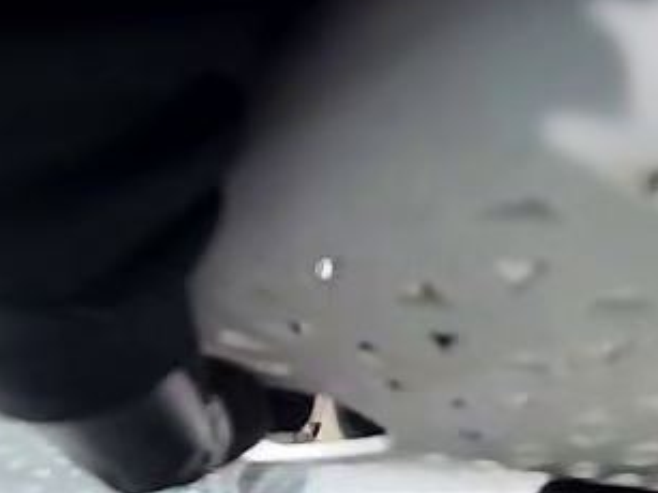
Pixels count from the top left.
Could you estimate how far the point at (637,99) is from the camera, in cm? The distance from the camera to the point at (637,99) is 5.7cm.
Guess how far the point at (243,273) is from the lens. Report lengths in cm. The estimated depth of the point at (243,273) from the camera is 8.7cm.
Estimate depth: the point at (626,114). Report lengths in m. The camera is separated from the point at (626,114) by 0.058m.
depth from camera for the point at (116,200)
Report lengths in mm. Seen from the camera, the point at (116,200) lies at a depth of 62mm.
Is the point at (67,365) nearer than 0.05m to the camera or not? No
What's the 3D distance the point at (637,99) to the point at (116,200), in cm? Straight-line distance, the point at (637,99) to the point at (116,200): 4.7cm.
